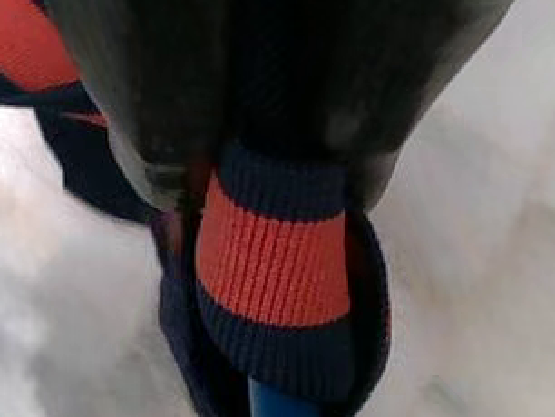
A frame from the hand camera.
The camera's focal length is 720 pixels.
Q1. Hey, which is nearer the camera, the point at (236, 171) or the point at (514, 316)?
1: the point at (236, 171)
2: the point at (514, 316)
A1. 1

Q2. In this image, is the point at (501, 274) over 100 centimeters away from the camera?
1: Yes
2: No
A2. 2

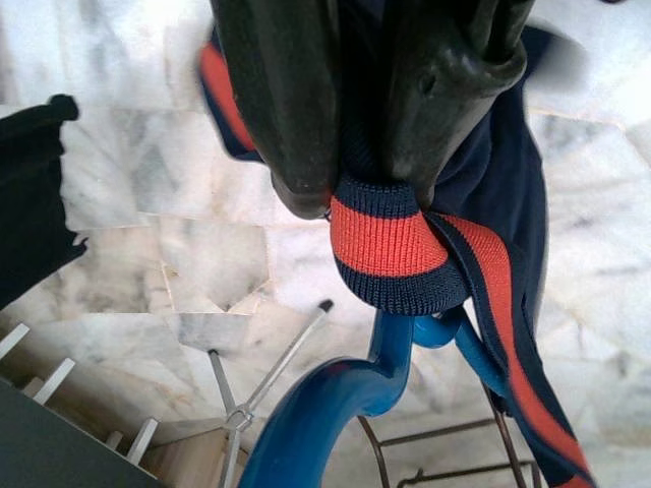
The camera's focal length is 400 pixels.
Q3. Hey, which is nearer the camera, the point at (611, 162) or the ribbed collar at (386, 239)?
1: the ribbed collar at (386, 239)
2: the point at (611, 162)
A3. 1

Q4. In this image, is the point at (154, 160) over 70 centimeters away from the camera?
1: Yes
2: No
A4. 1

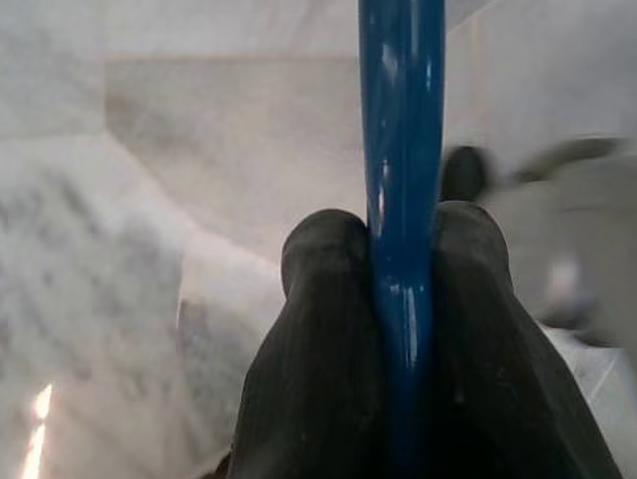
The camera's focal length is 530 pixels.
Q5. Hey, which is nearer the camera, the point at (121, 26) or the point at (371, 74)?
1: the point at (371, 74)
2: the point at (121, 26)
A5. 1

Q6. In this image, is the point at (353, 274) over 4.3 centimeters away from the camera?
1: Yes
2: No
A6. 1

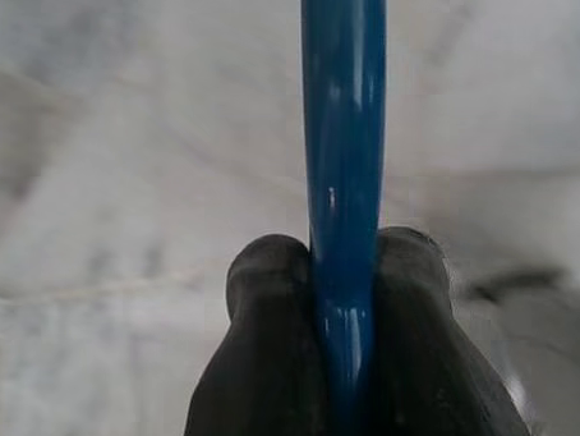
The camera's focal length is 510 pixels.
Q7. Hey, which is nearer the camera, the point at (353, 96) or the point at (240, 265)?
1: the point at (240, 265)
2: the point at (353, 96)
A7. 2

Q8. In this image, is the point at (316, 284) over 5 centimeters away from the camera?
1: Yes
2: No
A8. 1

